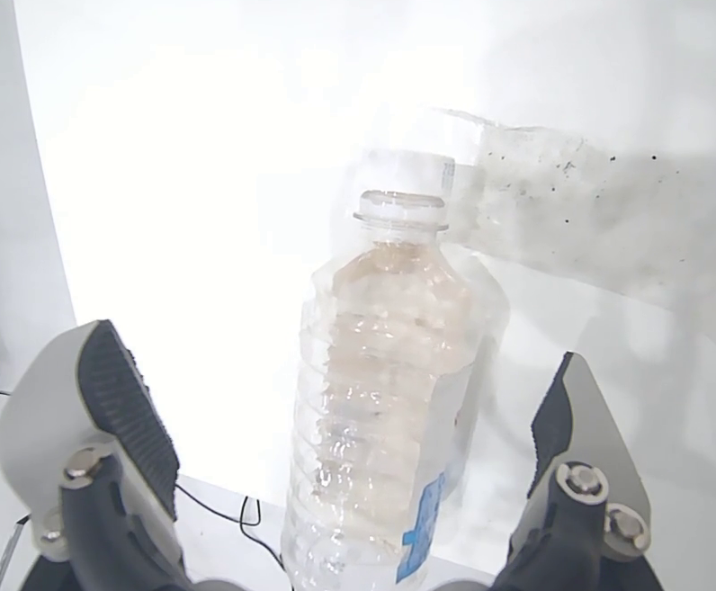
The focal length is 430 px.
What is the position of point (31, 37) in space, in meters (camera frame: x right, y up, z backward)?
(-0.179, 0.142, -0.231)

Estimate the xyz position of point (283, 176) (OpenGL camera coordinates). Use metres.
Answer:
(-0.033, 0.052, -0.195)

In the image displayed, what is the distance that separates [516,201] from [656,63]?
0.186 feet

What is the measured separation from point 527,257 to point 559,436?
0.081m

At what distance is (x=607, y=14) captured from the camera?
139 mm

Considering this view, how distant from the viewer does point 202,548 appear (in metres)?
1.289

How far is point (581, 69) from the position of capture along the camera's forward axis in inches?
5.71

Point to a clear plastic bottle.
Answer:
(380, 415)

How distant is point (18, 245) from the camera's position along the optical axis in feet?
4.090

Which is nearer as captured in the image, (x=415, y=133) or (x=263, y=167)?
(x=415, y=133)

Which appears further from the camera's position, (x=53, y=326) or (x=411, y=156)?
(x=53, y=326)

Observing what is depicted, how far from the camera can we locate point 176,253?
0.229 m

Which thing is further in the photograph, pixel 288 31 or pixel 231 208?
pixel 231 208

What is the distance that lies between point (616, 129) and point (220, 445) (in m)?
0.249

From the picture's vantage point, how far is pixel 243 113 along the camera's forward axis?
7.69 inches

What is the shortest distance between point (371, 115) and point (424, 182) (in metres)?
0.033

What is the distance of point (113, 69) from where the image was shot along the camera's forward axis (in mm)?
216

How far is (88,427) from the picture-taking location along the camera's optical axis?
0.084 metres
